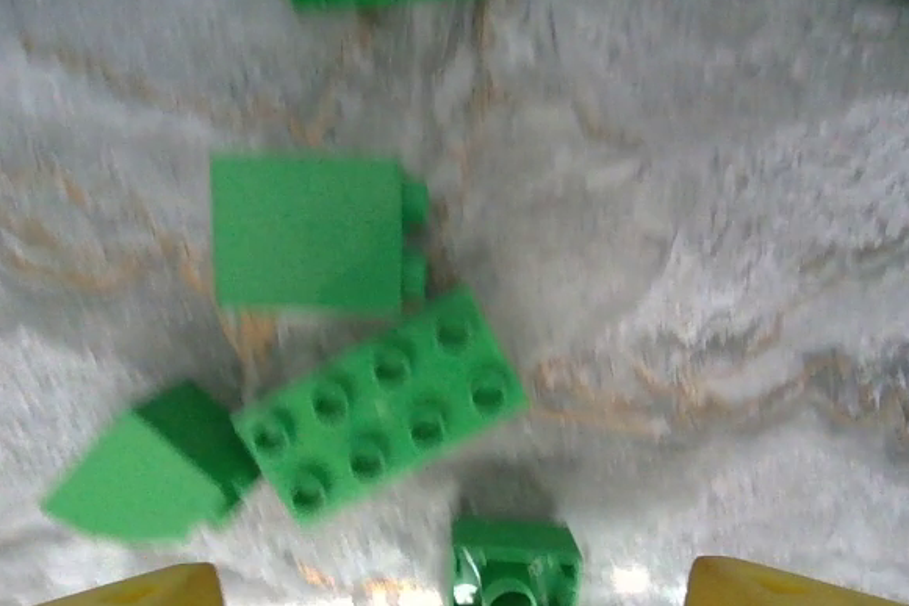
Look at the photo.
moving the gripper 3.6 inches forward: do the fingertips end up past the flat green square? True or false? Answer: true
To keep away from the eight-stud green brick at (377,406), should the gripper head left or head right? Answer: right
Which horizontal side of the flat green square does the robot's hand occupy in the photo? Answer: right
